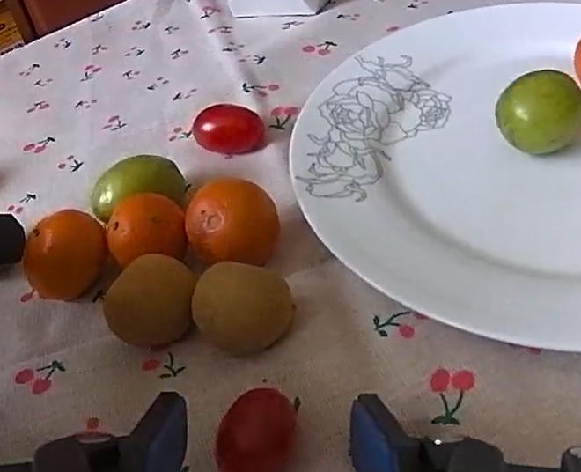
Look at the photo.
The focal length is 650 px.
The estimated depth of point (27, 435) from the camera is 18.3 cm.
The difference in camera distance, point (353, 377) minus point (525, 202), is -3.0 cm.
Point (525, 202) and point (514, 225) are 1.3 cm apart.
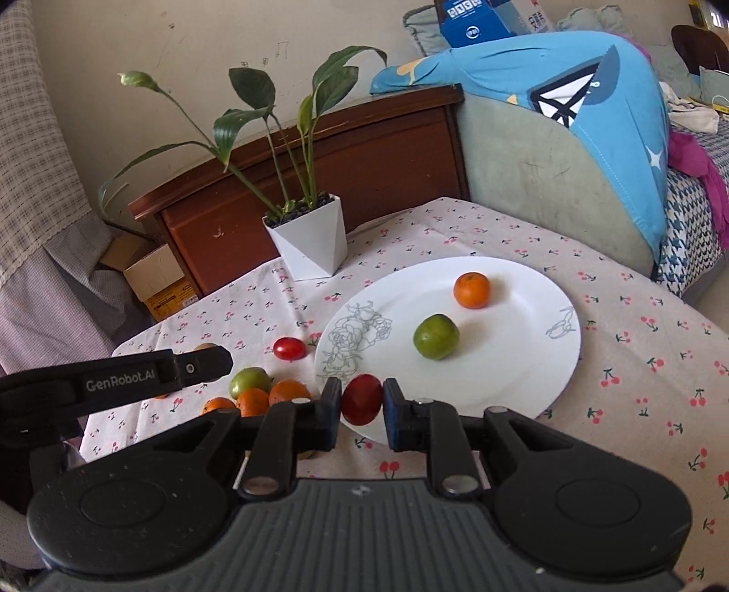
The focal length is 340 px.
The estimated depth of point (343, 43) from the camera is 65.4 cm.
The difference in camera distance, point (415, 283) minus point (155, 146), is -33.2 cm.
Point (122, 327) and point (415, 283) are 53.7 cm apart.
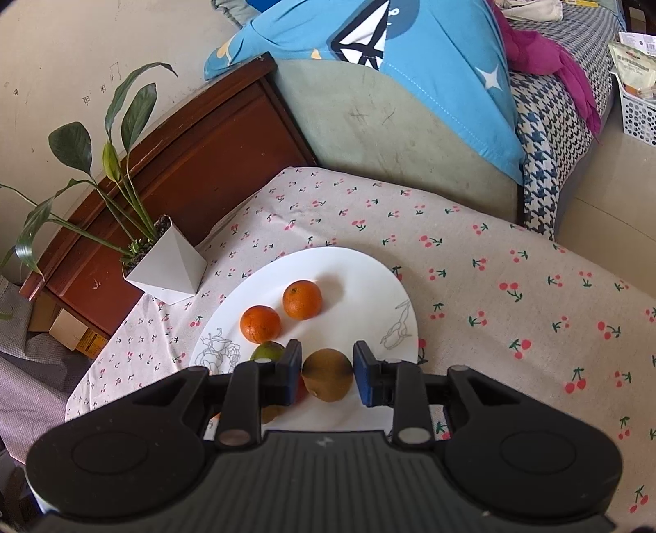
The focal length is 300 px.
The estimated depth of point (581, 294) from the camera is 14.9 cm.
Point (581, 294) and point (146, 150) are 45.7 cm apart.
